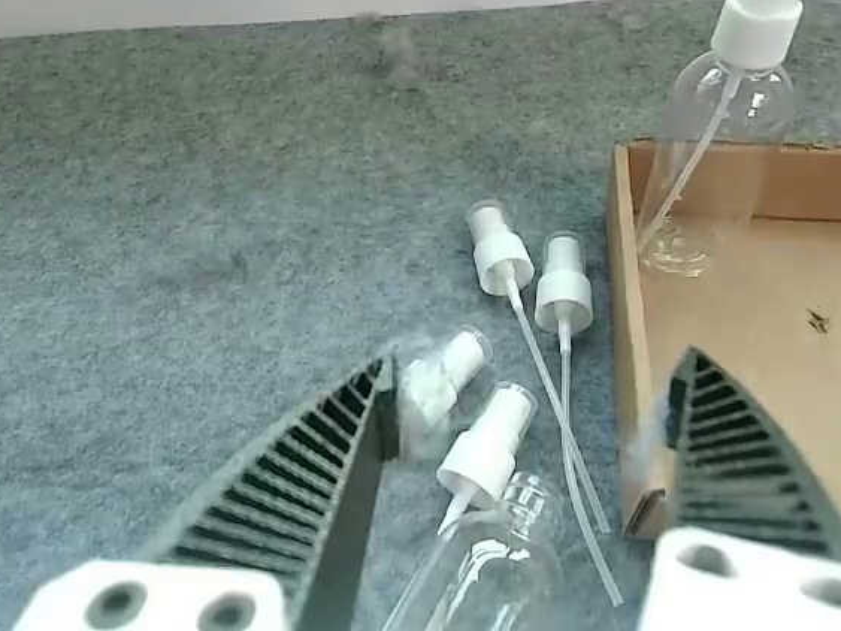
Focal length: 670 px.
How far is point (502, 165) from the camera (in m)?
0.33
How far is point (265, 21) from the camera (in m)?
0.42
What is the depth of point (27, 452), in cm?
25.0
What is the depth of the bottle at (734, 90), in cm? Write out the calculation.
Actual size ≈ 3.8 cm
Opposite edges: (682, 71), (792, 111)
Size in pixels = sqrt((792 - 682)^2 + (111 - 71)^2) = 117 px
Depth = focal length * actual size / size in pixels = 670 * 3.8 / 117 = 21.8 cm
